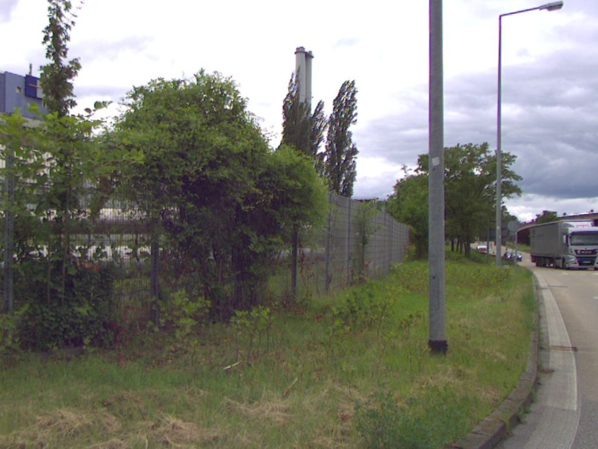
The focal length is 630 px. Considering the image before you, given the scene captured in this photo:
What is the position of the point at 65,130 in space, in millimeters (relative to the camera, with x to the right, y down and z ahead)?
(-2272, -894, 5873)

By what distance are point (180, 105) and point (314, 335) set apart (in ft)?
12.1

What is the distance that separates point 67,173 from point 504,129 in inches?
998

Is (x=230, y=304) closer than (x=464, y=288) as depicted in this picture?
Yes

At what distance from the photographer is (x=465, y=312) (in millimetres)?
14338

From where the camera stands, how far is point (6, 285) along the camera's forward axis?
6.29 m

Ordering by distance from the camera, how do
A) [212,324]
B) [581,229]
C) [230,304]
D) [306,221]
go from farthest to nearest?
1. [581,229]
2. [306,221]
3. [230,304]
4. [212,324]

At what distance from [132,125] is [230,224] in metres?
2.27

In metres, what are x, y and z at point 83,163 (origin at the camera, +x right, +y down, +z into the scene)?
(-2.28, -0.63, 6.43)

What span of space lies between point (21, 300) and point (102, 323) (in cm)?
134

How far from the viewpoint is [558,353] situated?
33.1 feet

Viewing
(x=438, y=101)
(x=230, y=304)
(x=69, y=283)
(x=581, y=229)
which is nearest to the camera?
(x=69, y=283)

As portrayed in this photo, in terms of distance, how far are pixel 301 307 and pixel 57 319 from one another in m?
5.99

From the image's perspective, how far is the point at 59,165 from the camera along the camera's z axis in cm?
670

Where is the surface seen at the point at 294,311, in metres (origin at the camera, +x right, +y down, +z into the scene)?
(-0.10, 1.56, 11.97)

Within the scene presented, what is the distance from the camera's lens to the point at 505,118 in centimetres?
2913

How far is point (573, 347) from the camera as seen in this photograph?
10751 millimetres

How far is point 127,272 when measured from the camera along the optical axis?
24.7 ft

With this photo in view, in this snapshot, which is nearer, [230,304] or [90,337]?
[90,337]

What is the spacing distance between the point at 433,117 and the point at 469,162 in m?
53.0

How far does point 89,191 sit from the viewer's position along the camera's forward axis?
7.91 metres

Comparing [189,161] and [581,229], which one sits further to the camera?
[581,229]

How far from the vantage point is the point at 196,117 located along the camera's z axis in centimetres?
889
